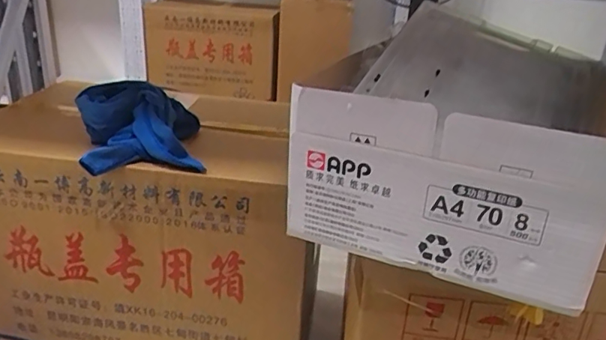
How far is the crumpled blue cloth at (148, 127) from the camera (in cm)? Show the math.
Opposite edges: (83, 123), (200, 123)
Actual size ~ 17.7 cm
Apparent size = 200 - 83 = 117 px
Focal length ~ 510 px
Depth = focal length * actual size / apparent size = 510 * 17.7 / 117 = 77.2 cm
